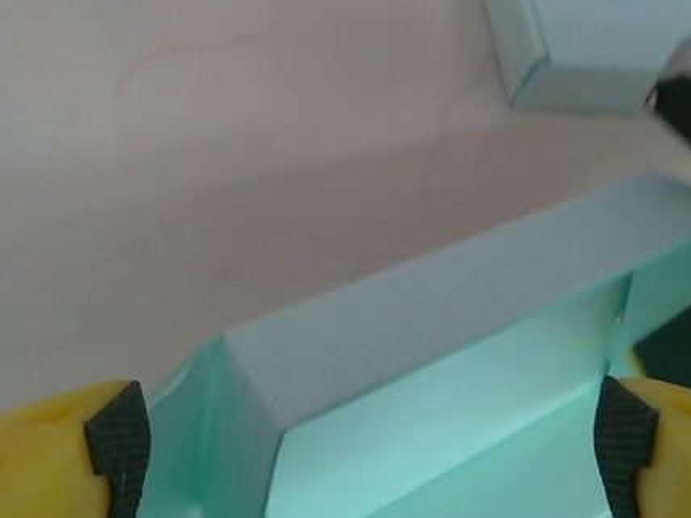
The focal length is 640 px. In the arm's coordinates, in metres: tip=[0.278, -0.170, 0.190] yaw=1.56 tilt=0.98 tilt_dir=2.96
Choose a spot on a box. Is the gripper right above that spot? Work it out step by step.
Box: pixel (460, 338)
Where the gripper would land: (264, 486)
Error right in the picture ≈ 0.032 m
Error up in the picture ≈ 0.023 m
Picture right, in the arm's axes = (cos(yaw), sin(yaw)) = (cos(1.56), sin(1.56)) = (0.011, 1.000)
Picture up, in the arm's axes = (-sin(yaw), cos(yaw)) = (-1.000, 0.011)
Move = error right * picture right + error up * picture up = 0.032 * (0.011, 1.000) + 0.023 * (-1.000, 0.011) = (-0.023, 0.032) m
Goal = tip + move = (0.278, -0.170) + (-0.023, 0.032) = (0.255, -0.138) m
Distance to move = sqrt((-0.023)^2 + 0.032^2) = 0.039 m
Lined up (within 0.02 m)? 0.039 >= 0.02, so no
